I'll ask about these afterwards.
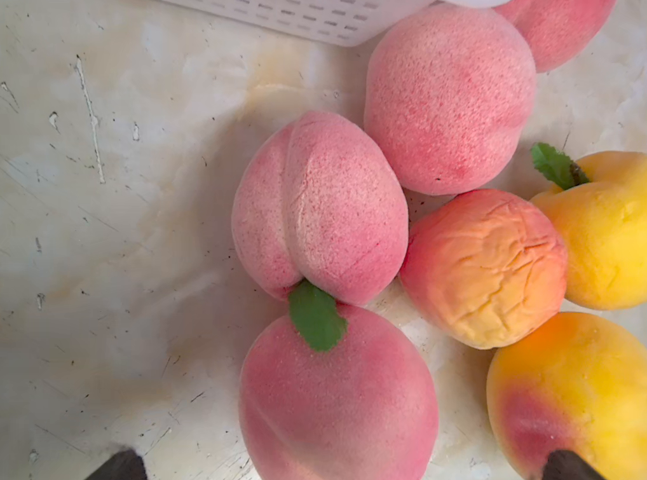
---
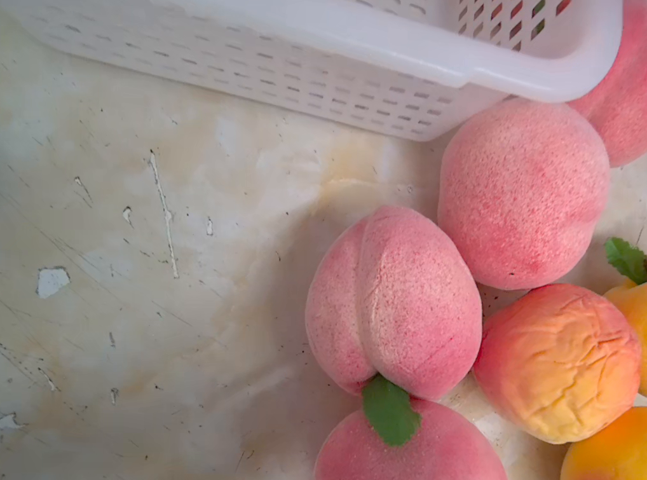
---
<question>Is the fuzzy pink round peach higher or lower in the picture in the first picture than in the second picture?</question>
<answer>higher</answer>
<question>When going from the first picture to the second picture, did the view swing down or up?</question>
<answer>up</answer>
